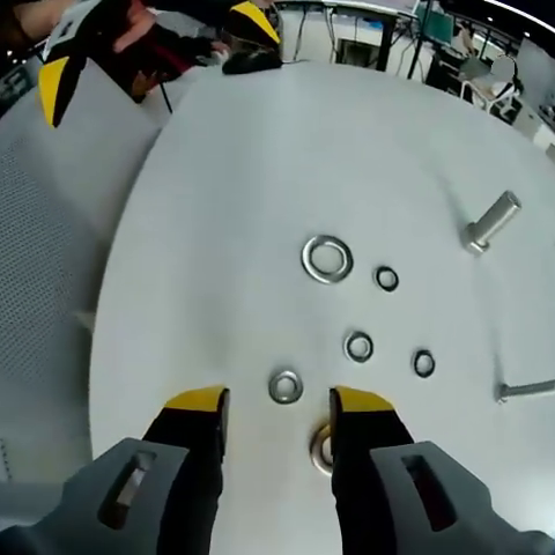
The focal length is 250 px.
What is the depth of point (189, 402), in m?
0.084
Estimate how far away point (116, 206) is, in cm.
18.7
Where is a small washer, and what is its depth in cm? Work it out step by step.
Position in the image: (285, 387)
Edges: (268, 386), (302, 386)
Span in pixels = 302 - 268 = 34 px
Physical span ~ 1.8 cm
Distance from the camera = focal length * physical span / span in pixels = 250 * 1.8 / 34 = 13.2 cm
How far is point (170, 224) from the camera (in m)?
0.172
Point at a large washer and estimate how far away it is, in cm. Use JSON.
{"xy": [323, 449], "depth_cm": 10.9}
